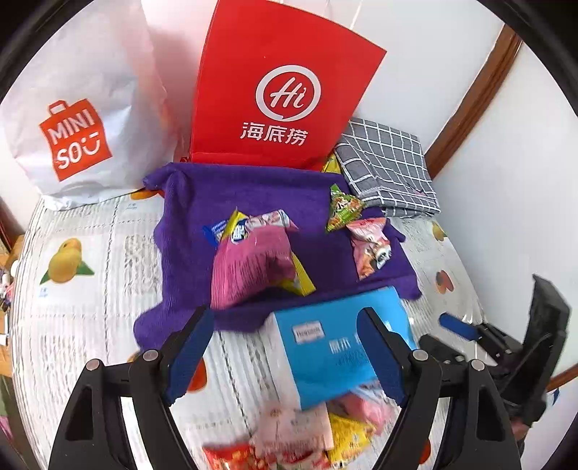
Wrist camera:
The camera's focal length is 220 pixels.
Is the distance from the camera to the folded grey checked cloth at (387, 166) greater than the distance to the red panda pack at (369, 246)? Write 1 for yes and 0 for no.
1
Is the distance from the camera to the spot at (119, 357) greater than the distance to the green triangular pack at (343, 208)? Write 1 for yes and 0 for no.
0
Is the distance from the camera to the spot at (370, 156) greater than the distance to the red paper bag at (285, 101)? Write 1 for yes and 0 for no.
1
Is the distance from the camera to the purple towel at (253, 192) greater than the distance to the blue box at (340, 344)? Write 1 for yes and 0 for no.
1
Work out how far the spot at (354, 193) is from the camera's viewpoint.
About 35.3 centimetres.
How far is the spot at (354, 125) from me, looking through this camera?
Roughly 41.3 centimetres.
